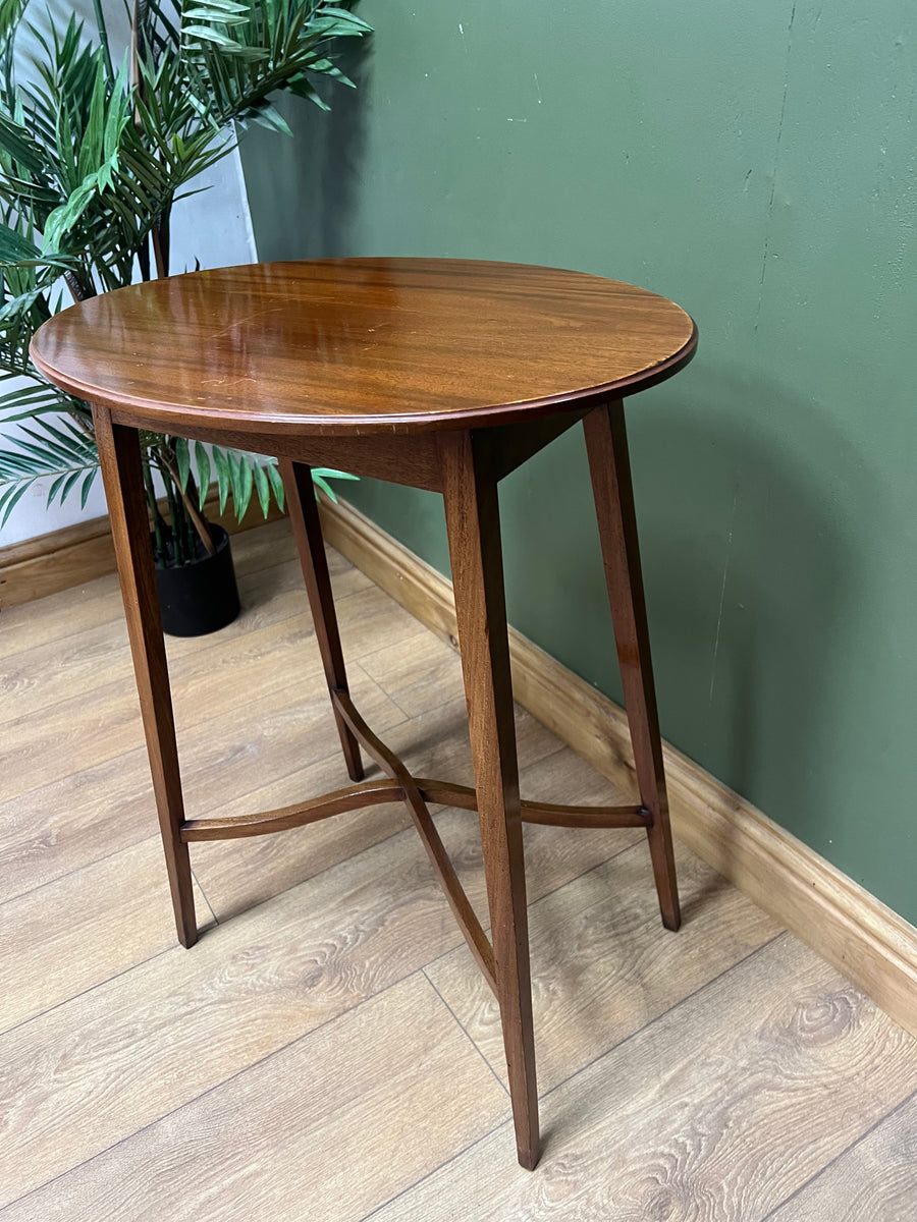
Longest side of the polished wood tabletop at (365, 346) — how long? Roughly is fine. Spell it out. Fifty-four centimetres
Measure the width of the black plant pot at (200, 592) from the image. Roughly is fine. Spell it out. Sixteen centimetres
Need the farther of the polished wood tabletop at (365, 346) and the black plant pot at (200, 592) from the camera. The black plant pot
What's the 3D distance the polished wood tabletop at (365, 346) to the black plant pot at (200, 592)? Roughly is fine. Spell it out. One hundred eleven centimetres
